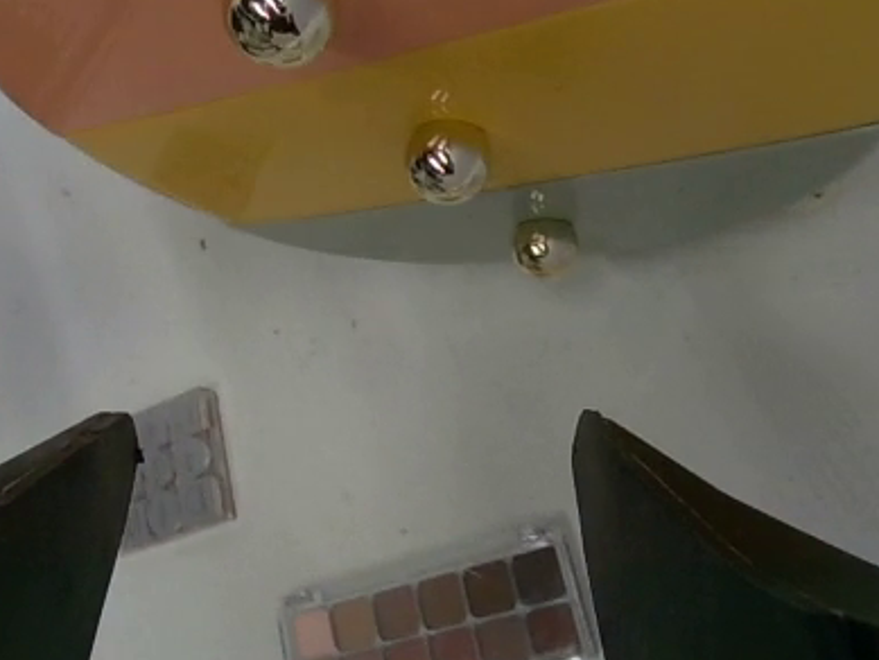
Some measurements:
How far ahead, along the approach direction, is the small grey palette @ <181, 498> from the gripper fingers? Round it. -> roughly 12cm
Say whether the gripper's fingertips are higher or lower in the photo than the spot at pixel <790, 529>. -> higher
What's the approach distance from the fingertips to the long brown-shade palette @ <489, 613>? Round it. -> roughly 5cm
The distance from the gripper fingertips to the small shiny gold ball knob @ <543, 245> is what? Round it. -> roughly 16cm
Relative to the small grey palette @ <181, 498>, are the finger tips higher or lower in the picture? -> higher
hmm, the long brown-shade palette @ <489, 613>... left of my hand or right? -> right
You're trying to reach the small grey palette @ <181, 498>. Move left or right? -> left
